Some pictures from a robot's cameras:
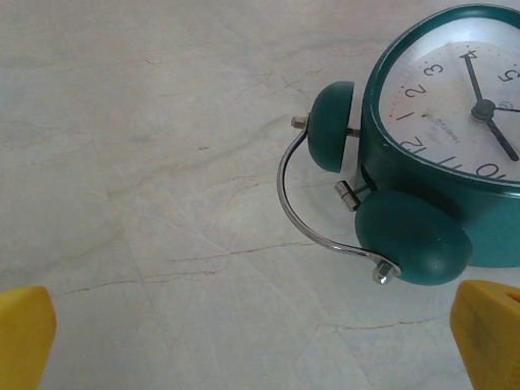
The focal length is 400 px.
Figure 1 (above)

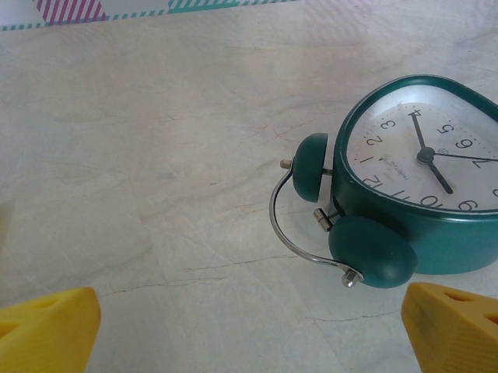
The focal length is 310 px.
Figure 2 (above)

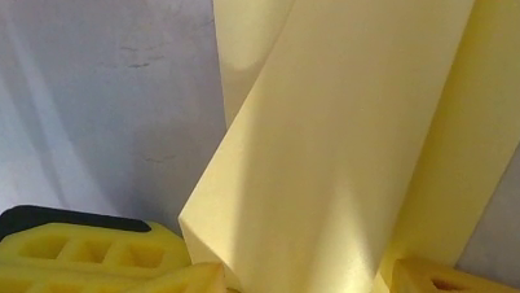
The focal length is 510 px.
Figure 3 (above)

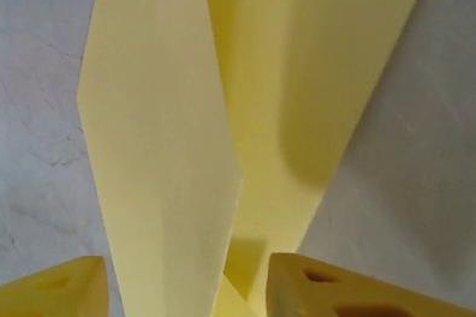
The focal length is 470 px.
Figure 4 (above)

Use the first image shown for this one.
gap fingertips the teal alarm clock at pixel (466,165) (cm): 7.7
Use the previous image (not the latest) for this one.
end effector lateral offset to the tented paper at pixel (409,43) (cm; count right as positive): 1.4
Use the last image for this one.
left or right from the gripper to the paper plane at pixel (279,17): right
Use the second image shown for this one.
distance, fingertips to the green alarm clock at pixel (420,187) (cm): 8.2
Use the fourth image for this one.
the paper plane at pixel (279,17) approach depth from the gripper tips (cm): 3.1
